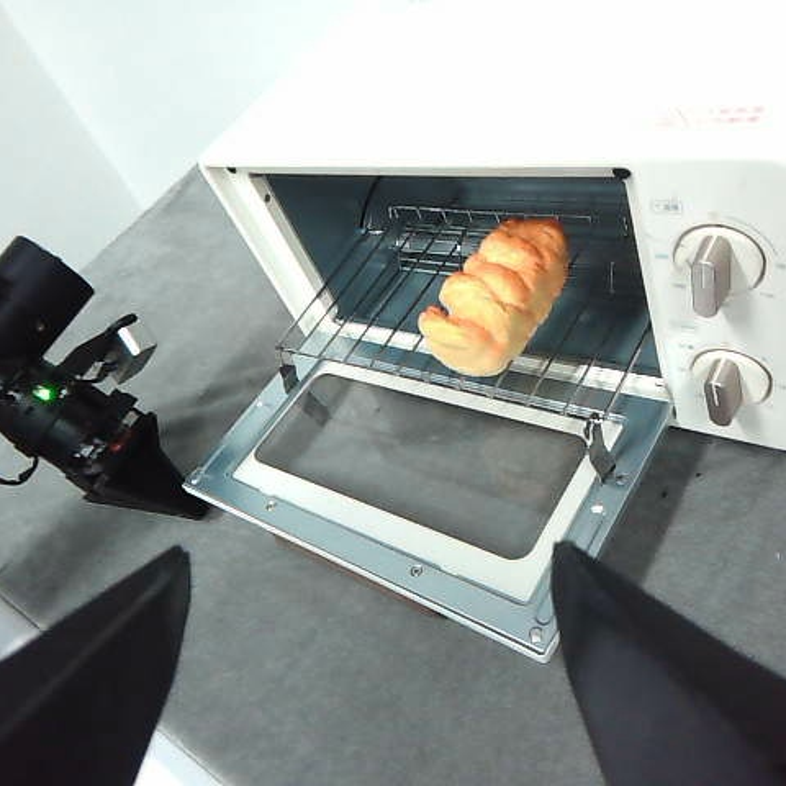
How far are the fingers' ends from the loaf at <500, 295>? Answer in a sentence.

The gap is 309 millimeters.

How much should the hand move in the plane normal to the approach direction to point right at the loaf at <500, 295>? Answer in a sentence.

Move 74 millimeters right and 27 millimeters down.

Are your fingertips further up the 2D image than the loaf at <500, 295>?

No.

